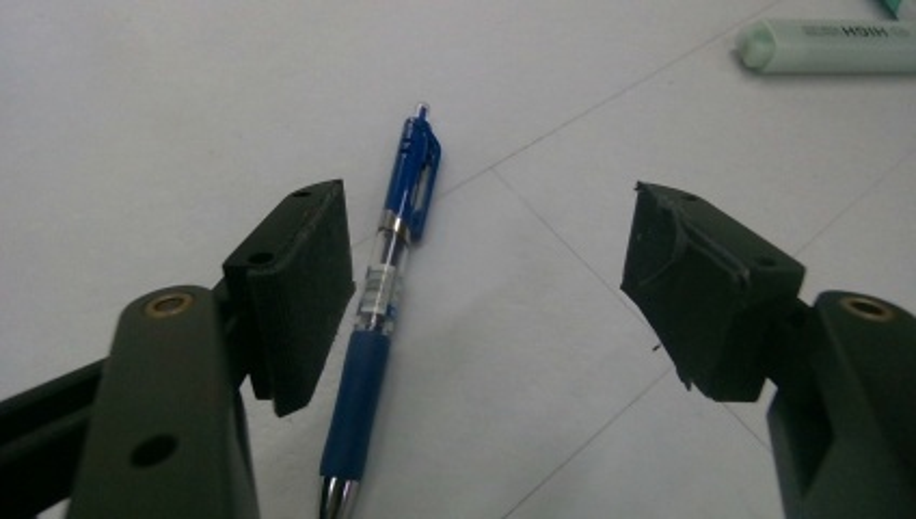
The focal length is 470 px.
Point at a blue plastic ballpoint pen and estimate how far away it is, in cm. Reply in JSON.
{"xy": [409, 197], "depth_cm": 16.0}
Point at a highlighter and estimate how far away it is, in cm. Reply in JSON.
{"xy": [783, 46], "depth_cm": 19.5}
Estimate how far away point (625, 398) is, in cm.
13.5
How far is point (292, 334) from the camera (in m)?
0.08
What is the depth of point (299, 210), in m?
0.09
